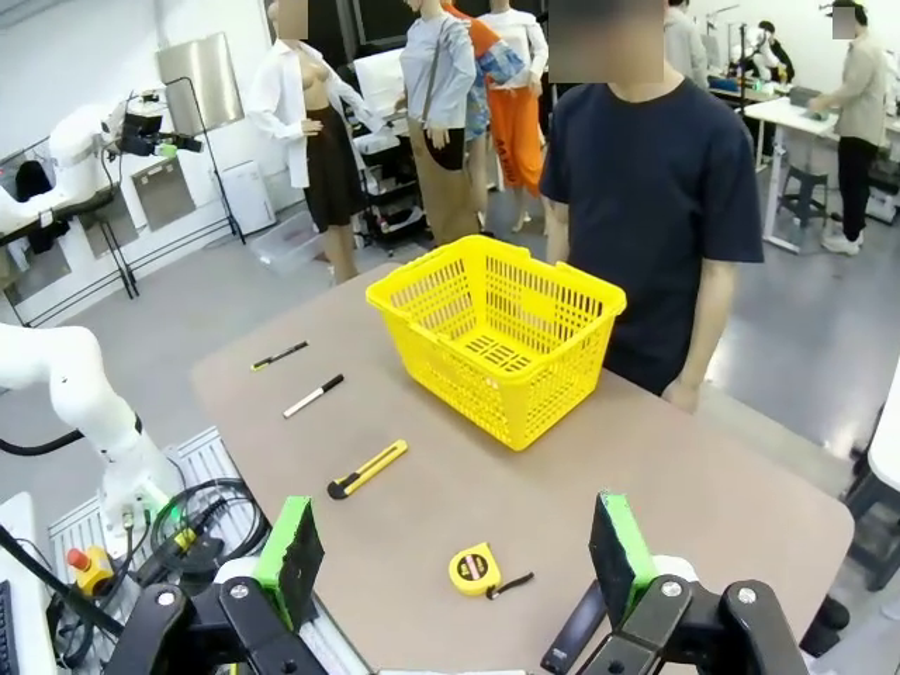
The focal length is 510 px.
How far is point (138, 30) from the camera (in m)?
2.981
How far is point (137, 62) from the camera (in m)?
3.108
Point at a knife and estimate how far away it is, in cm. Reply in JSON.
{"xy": [367, 468], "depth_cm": 76.1}
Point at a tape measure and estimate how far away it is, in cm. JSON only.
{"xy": [474, 568], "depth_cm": 59.4}
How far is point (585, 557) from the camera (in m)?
0.602
